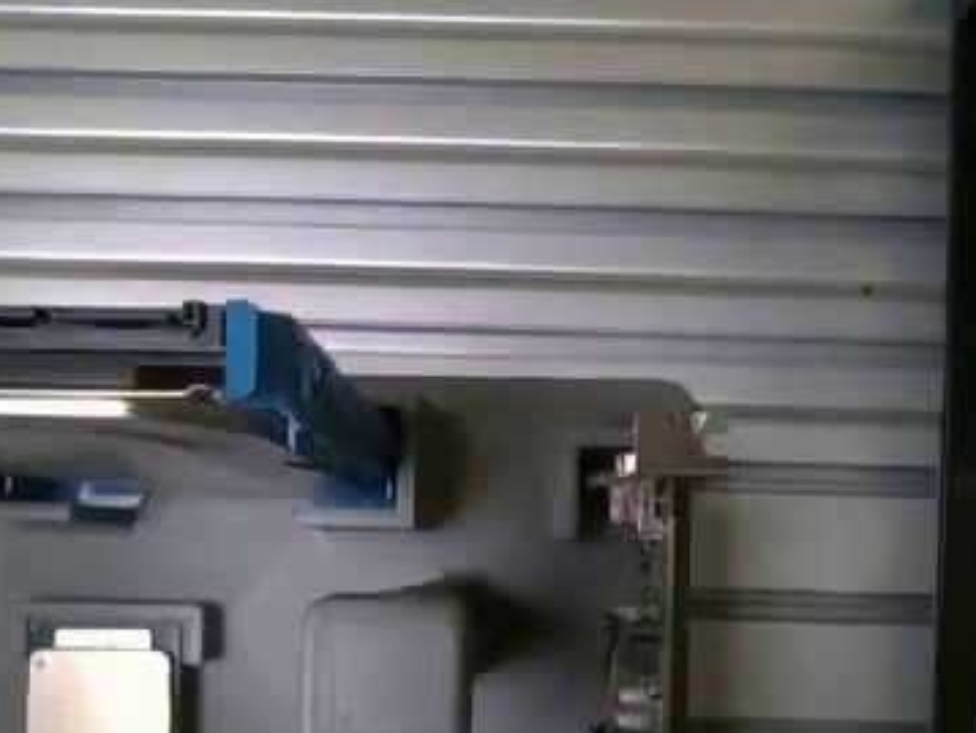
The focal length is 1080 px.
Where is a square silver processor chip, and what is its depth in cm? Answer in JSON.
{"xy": [96, 701], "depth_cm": 31.1}
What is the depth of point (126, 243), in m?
0.340
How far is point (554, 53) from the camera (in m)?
0.341
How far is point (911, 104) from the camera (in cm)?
33.8
